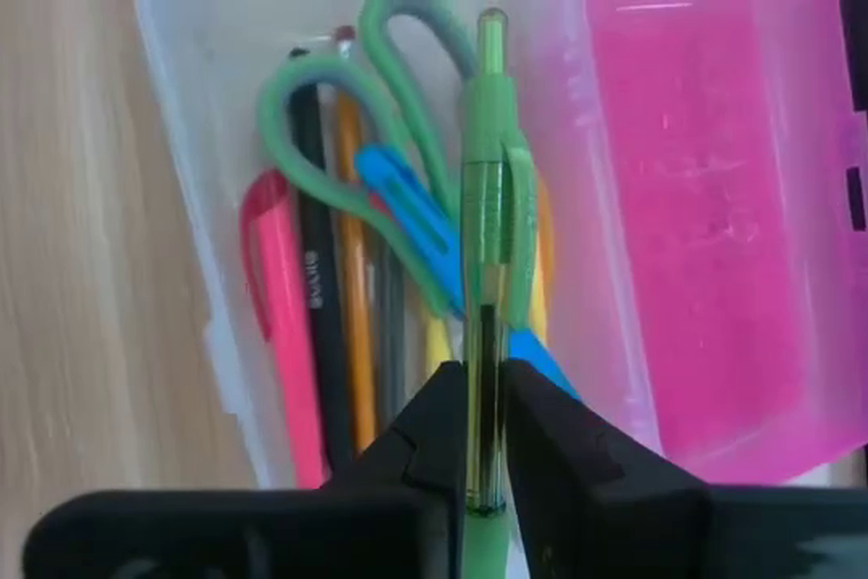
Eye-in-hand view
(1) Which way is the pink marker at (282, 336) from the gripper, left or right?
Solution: Left, as far as I can tell.
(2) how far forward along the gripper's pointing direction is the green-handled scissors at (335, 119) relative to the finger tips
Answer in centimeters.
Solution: I'd say 7.4 cm.
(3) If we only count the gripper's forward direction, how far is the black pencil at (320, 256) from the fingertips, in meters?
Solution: 0.059 m from the fingertips.
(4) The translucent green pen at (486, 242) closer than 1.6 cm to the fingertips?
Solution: No
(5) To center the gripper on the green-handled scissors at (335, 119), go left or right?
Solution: For the green-handled scissors at (335, 119), it's left.
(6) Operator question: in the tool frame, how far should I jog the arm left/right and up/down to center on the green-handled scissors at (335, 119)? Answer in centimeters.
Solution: Go 4.0 cm to the left and 4.9 cm up.
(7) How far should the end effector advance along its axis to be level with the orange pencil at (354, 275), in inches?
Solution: Roughly 2.4 in.
